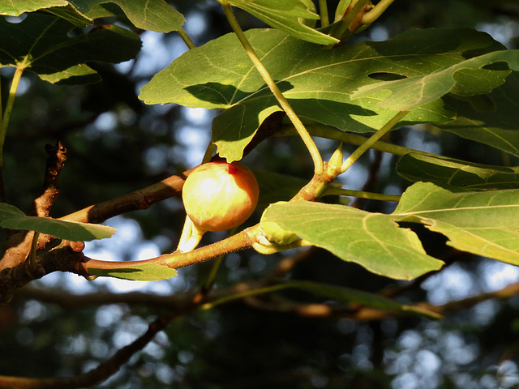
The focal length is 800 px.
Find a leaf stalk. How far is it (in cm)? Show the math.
Location: (372, 140)
Edges: (340, 169), (409, 111)
Apparent size = √((409 − 340)² + (169 − 111)²) = 90 px
Physical size ≈ 4.2 cm
Distance = focal length × physical size ÷ apparent size = 800 × 4.2 ÷ 90 = 37.3 cm
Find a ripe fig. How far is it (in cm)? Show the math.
Location: (216, 199)
Edges: (178, 249), (246, 168)
Apparent size = √((246 − 178)² + (249 − 168)²) = 106 px
Physical size ≈ 5.3 cm
Distance = focal length × physical size ÷ apparent size = 800 × 5.3 ÷ 106 = 40.0 cm
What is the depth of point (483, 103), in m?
0.515
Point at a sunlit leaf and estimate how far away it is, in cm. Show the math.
Location: (315, 80)
Edges: (140, 96), (513, 54)
Apparent size = √((513 − 140)² + (96 − 54)²) = 375 px
Physical size ≈ 20.3 cm
Distance = focal length × physical size ÷ apparent size = 800 × 20.3 ÷ 375 = 43.3 cm
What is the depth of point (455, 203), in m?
0.381
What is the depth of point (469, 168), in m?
0.417
